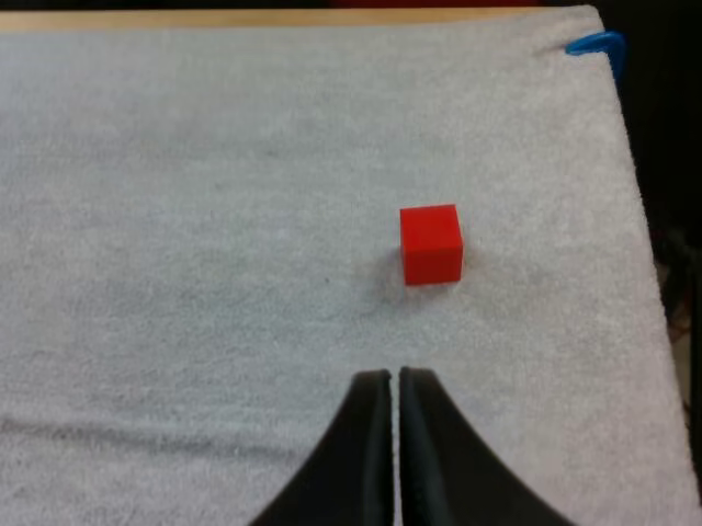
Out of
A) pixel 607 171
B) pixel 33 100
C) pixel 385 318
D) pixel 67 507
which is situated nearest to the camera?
pixel 67 507

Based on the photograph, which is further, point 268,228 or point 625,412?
point 268,228

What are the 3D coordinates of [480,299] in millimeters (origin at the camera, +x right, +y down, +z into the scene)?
(82, 18, 447)

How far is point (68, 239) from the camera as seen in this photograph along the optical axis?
0.50 metres

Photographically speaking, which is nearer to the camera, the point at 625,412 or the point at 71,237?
the point at 625,412

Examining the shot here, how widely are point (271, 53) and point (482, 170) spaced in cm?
24.5

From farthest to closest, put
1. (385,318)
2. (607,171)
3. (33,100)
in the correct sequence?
(33,100)
(607,171)
(385,318)

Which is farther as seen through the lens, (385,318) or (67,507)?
(385,318)

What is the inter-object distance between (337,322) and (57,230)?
0.23 m

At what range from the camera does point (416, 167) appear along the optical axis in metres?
0.53

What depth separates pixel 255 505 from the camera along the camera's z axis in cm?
36.6

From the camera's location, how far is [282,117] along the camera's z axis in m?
0.58

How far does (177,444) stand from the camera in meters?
0.39

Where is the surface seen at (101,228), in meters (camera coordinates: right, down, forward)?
(-0.195, -0.034, 0.509)

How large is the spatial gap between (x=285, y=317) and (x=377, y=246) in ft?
0.28

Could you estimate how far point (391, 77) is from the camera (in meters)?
0.60

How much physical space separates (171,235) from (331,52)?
246mm

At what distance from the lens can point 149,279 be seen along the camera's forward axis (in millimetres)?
474

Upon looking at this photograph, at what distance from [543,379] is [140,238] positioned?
30.4 centimetres

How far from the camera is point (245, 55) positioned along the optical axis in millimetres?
632

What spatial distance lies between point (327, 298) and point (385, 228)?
75 mm

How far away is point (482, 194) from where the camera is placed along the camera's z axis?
50.6 centimetres

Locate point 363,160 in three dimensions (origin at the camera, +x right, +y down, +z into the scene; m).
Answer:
(0.004, -0.091, 0.538)
